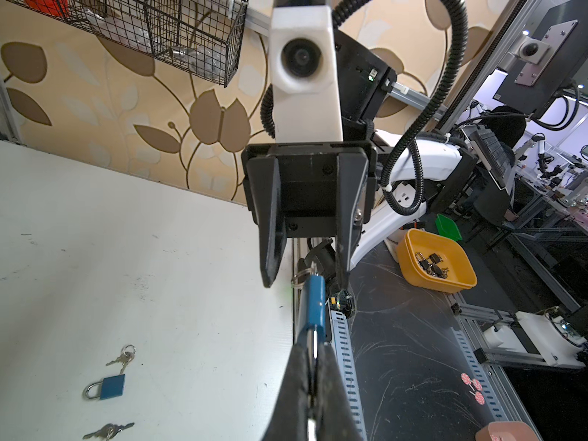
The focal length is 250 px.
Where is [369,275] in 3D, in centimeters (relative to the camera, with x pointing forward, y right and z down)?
(69.0, 22.0, 14.7)

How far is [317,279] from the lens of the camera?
0.115 metres

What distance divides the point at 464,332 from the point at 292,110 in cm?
77.8

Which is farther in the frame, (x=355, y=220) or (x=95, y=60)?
(x=95, y=60)

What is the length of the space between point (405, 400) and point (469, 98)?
0.662m

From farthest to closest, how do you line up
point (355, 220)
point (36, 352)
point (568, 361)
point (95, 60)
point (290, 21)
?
point (568, 361) → point (95, 60) → point (36, 352) → point (355, 220) → point (290, 21)

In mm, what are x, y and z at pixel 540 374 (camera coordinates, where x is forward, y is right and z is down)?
(676, 743, 434)

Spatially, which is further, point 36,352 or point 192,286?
point 192,286

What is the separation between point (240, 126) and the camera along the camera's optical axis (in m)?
0.664

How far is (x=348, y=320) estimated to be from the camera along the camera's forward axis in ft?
1.843

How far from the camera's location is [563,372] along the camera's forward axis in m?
0.676

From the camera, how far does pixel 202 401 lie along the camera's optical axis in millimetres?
387

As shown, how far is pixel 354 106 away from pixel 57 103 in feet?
2.486

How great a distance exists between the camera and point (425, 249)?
0.797m

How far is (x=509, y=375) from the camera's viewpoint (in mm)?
639

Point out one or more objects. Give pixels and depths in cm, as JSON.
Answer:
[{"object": "blue padlock", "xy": [315, 301], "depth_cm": 10.3}]

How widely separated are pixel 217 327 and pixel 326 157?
0.414 meters

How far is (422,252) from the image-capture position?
0.793m
